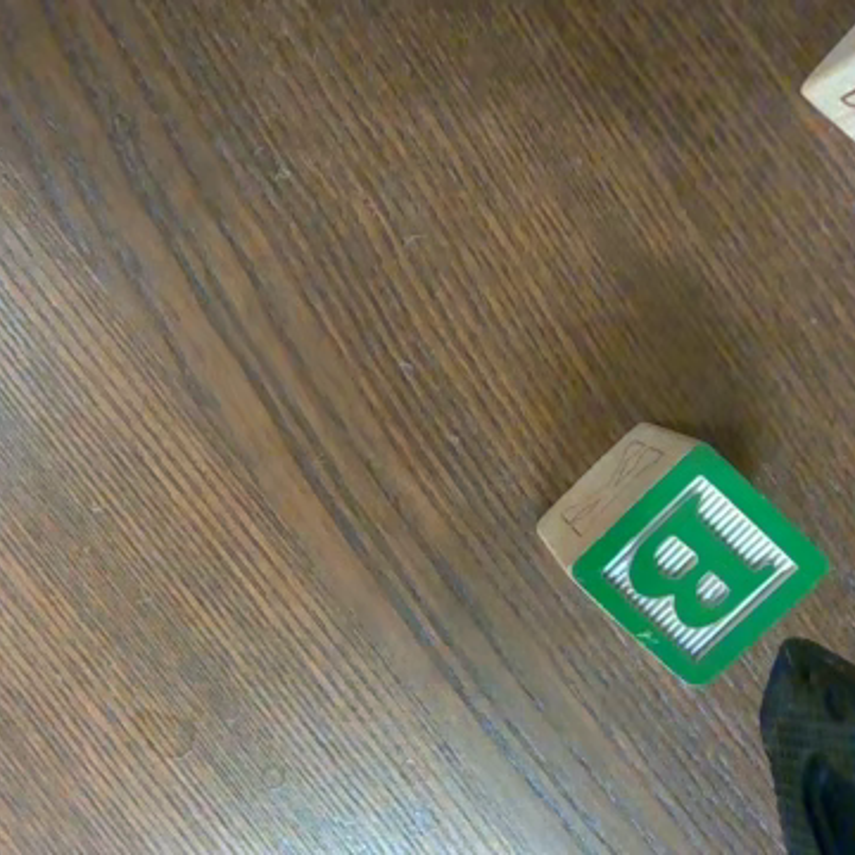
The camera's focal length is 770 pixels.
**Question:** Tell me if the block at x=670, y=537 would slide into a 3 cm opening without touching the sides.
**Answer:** no

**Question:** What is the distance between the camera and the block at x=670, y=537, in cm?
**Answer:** I'd say 15.7 cm.

